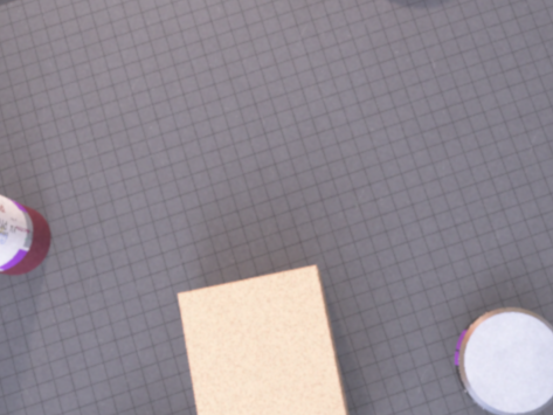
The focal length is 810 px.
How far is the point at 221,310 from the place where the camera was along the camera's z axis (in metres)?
0.609

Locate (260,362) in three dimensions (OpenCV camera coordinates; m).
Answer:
(-0.012, 0.114, 0.600)

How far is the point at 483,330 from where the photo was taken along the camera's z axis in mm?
630

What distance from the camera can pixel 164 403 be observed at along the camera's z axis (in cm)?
68.0

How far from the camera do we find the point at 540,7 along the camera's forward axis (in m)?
0.703

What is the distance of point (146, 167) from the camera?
71.4 centimetres

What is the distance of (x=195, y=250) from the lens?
0.698m

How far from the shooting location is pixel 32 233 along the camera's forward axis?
671 mm

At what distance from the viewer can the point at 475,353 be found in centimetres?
62.7

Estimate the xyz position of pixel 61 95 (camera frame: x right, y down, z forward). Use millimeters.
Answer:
(-190, -100, 732)
